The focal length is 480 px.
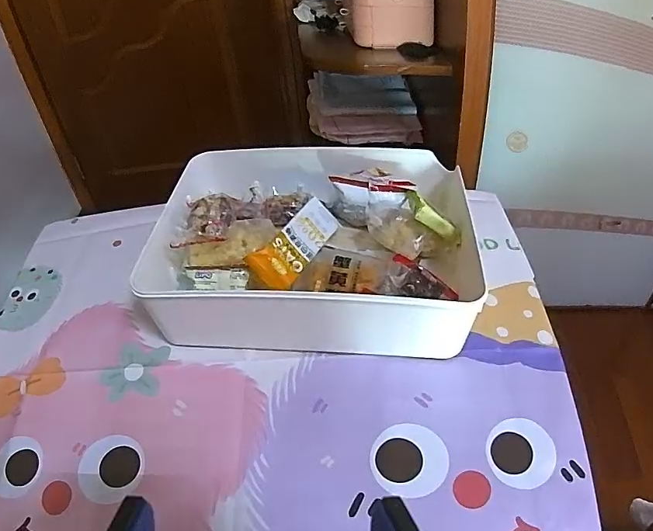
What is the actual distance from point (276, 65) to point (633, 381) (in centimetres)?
142.3

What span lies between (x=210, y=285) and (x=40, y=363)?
22.0 centimetres

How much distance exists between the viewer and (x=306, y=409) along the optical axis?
403mm

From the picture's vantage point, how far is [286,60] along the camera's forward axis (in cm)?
140.0

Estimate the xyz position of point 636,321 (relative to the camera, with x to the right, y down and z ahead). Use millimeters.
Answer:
(1042, 113, 1346)

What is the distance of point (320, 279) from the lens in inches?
17.97

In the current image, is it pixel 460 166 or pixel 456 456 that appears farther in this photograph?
pixel 460 166

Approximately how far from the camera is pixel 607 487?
0.95 m

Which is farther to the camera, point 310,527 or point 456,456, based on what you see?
point 456,456

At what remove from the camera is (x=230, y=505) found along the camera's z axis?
338 millimetres

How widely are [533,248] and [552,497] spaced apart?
97.0 centimetres

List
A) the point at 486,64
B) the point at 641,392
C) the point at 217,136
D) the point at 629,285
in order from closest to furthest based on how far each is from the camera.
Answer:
the point at 486,64 → the point at 641,392 → the point at 629,285 → the point at 217,136

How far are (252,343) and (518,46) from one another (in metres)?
0.80

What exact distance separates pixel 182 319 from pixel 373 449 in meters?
0.21

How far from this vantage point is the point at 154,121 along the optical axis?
151.7 centimetres

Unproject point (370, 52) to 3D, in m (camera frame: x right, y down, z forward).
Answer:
(0.108, -0.477, 0.977)

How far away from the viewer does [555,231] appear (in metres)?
1.16

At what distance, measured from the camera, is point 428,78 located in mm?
1082

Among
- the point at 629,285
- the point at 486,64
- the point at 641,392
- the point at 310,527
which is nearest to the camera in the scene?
the point at 310,527

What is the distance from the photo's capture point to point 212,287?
45.3 cm

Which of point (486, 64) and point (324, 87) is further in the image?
point (324, 87)

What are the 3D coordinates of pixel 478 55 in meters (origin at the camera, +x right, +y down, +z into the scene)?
(0.297, -0.418, 0.827)

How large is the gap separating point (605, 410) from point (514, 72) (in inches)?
35.15
